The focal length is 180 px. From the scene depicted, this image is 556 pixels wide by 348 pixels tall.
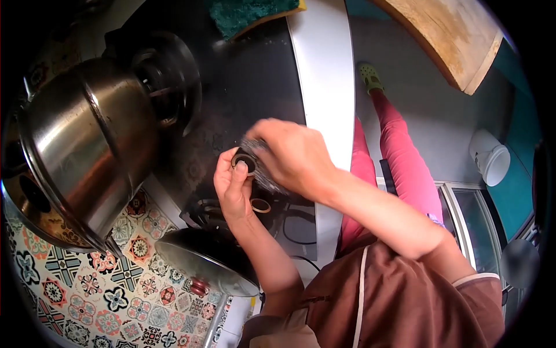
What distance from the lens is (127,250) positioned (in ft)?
1.182

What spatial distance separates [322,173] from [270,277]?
23.4 centimetres

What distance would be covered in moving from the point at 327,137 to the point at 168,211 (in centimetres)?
56.0

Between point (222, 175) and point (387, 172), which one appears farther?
point (387, 172)

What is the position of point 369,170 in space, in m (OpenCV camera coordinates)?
(0.339, -0.048, 0.567)

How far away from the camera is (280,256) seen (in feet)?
1.050

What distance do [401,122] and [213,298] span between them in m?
1.119

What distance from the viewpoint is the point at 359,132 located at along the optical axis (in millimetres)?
761

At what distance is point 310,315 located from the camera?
6.97 inches

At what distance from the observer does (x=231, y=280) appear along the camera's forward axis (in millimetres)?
684

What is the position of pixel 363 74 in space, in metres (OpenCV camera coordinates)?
(0.434, -0.530, 0.661)

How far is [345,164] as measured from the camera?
261 millimetres

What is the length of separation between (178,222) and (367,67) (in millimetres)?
1073

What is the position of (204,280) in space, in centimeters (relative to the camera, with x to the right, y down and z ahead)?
(-18.0, 24.9, 38.9)

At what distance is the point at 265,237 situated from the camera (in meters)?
0.324

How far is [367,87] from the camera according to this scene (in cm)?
70.1

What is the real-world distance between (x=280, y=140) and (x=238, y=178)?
104 mm

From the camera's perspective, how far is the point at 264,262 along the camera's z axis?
0.317m

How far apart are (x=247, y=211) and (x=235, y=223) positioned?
3.1 centimetres
